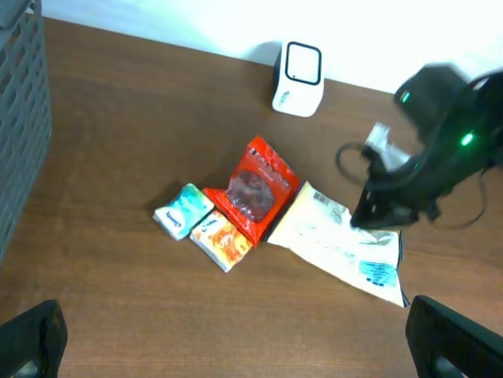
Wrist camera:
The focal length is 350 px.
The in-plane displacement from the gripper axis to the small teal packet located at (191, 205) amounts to 69 millimeters left and 161 millimeters down.
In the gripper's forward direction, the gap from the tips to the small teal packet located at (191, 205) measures 366 millimeters.
